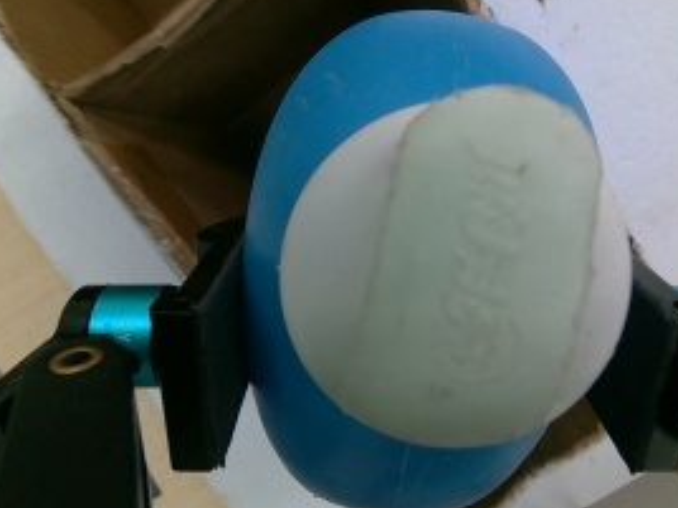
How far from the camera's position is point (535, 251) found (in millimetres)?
63

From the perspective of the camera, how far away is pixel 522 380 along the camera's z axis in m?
0.066

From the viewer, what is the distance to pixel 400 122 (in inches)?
2.46

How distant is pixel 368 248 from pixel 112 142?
0.133m

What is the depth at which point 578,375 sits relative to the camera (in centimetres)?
6.7

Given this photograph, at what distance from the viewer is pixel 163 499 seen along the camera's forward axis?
34.1 cm

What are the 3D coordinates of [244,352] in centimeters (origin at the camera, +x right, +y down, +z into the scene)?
(-1.6, 1.7, 9.6)

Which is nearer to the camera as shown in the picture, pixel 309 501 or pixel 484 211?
pixel 484 211

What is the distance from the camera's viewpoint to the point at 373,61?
8.2cm

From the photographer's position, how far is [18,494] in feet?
0.176

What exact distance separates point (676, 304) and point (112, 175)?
145 mm

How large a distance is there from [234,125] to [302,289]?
9.85 inches

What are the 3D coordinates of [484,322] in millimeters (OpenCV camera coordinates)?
(17, 8, 65)

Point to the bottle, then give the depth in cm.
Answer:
(431, 274), 6.4 cm

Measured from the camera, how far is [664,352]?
0.076m

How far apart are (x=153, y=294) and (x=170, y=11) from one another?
10.36 inches

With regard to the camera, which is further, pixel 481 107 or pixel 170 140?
pixel 170 140

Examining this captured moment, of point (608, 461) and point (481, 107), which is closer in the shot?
point (481, 107)
